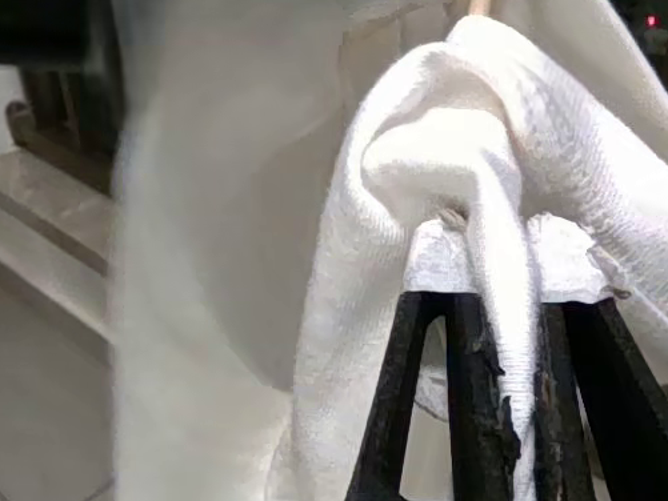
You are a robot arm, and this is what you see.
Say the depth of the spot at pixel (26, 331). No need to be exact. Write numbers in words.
One hundred fifty-four centimetres.

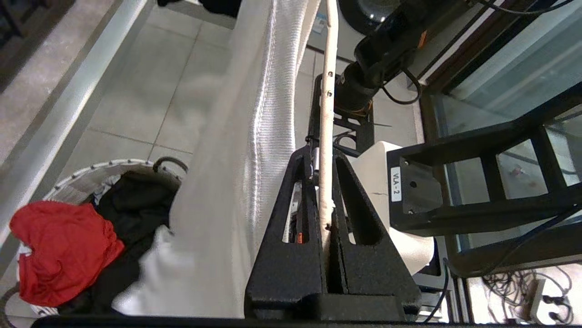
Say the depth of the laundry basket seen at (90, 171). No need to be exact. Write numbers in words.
Seventy centimetres.

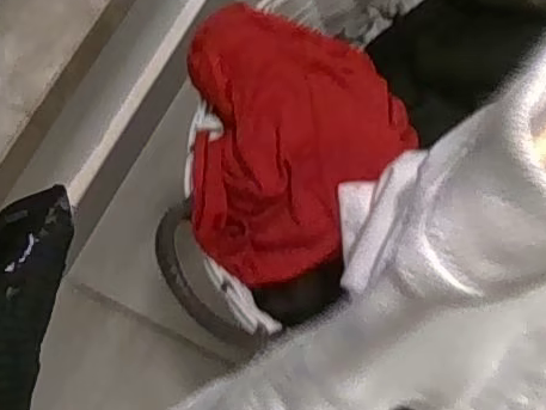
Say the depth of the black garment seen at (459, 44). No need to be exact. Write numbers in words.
Sixty-four centimetres.

